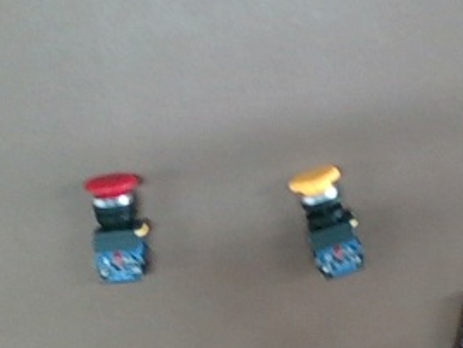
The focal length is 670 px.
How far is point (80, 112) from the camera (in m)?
0.497
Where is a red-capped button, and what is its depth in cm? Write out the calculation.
Location: (107, 186)
Opposite edges: (87, 189), (139, 182)
Apparent span = sqrt((139 - 87)^2 + (189 - 182)^2) = 52 px
Real span ≈ 3.9 cm
Distance = focal length * real span / apparent span = 670 * 3.9 / 52 = 50.2 cm
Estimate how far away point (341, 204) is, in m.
0.523
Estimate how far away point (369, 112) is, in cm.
50.9
